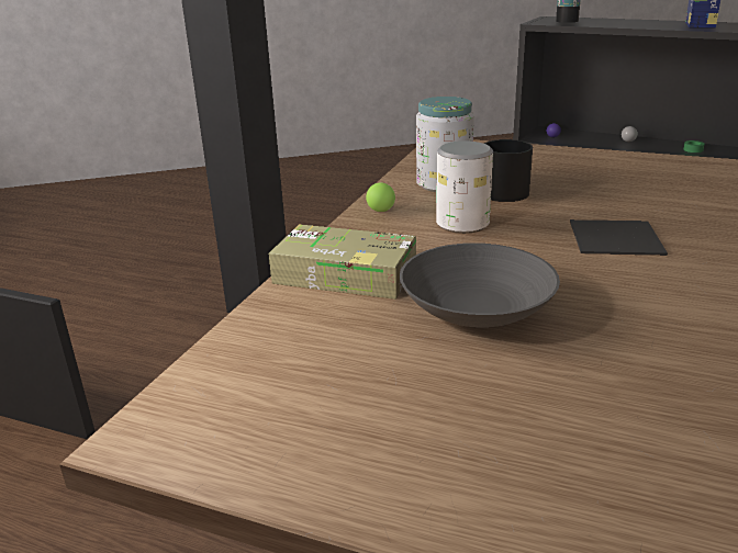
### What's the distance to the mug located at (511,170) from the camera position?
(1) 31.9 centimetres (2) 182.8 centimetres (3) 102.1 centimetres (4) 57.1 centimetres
3

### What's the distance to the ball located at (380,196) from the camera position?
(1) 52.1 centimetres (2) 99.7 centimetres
2

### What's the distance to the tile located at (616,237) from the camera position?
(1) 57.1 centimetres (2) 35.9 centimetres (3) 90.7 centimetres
3

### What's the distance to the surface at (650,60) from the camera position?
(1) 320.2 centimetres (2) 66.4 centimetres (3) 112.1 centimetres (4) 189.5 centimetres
4

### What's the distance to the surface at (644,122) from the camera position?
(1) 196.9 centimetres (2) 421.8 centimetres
1

